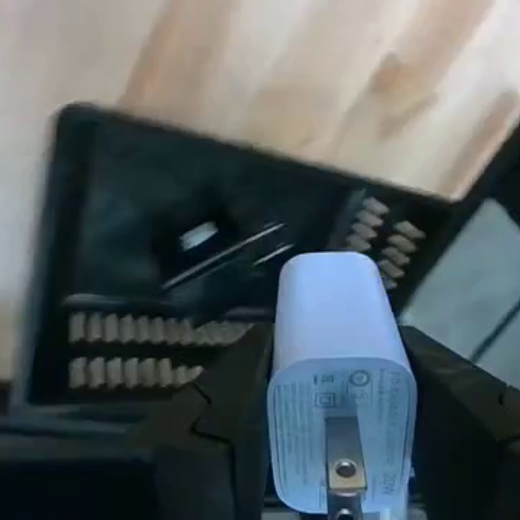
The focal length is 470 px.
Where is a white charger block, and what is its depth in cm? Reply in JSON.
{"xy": [334, 367], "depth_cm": 8.0}
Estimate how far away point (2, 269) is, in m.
0.185
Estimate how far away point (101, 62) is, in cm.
16.3
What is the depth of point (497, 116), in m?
0.261
